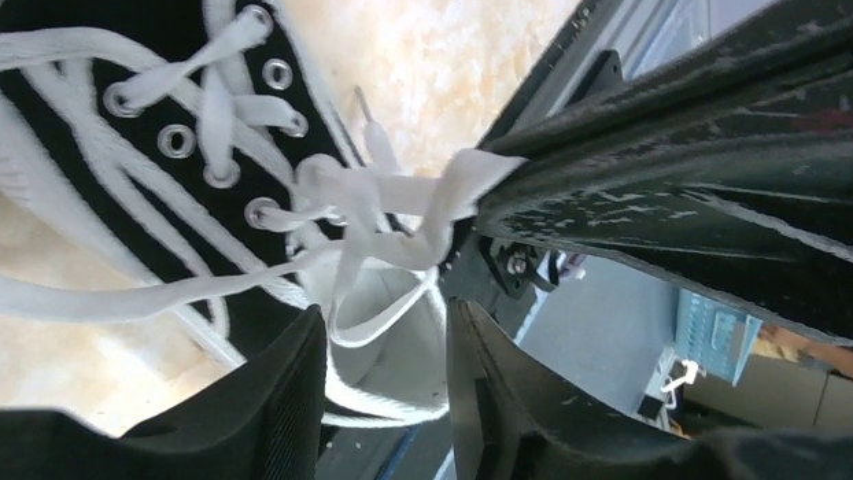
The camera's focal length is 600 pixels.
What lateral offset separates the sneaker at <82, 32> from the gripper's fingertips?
It comes to 7.4cm to the left.
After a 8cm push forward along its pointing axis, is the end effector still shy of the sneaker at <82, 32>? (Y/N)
N
